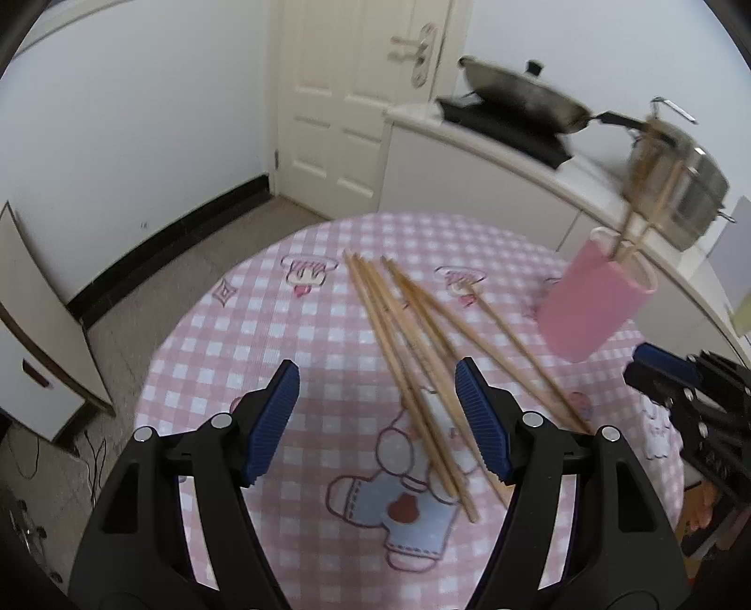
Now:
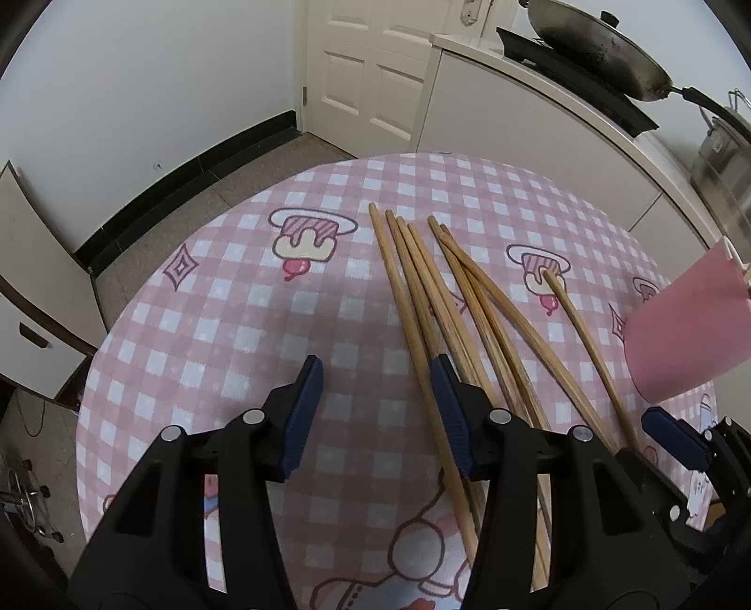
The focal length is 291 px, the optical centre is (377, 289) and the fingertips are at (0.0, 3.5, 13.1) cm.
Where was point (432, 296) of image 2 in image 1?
[385, 300]
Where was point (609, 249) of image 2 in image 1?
[523, 261]
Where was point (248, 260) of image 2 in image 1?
[271, 287]
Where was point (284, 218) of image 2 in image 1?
[291, 261]
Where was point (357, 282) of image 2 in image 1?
[340, 296]
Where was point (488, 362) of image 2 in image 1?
[424, 334]
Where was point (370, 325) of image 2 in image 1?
[350, 319]
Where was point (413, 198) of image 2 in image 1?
[371, 245]
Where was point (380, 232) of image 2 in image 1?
[351, 267]
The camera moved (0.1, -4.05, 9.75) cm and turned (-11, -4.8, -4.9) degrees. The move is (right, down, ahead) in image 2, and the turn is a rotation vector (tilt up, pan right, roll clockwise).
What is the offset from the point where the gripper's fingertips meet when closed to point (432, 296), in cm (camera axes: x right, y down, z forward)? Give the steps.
In image 1: (385, 300)
Lens distortion: small
Without the rotation = (385, 300) rotated by (11, 4.8, 4.9) degrees = (411, 245)
Disparity in y = 245 − 296 = -51 px
Pixels from centre = 245 − 289 = -44 px
Depth = (focal length × move down − pixels from centre × move ahead) ÷ disparity = (291 × (-4.05) − (-44) × 9.75) ÷ (-51) = (-1178.55 − (-429)) ÷ (-51) = -749.55 ÷ (-51) = 14.7 cm
Right of the camera = (x − centre x) × depth ÷ focal length = (432 − 377) × 14.7 ÷ 291 = 2.8 cm
Down from the camera = (y − centre y) × depth ÷ focal length = (296 − 289) × 14.7 ÷ 291 = 0.4 cm
Offset = (right, down, depth) − fingertips = (2.8, 0.4, 14.7) − (0.0, 3.5, 13.1) = (2.8, -3.1, 1.6) cm
Would closing now pinch that exact spot? no
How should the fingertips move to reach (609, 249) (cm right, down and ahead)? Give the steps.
In image 1: (523, 261)
Lens distortion: too large to triangulate
Depth ≈ 19.8 cm
Right of the camera ≈ 20.8 cm
Down from the camera ≈ -3.6 cm
Offset = (right, down, depth) − fingertips = (20.8, -3.6, 19.8) − (0.0, 3.5, 13.1) = (20.8, -7.1, 6.7) cm
Would closing now pinch that exact spot? no
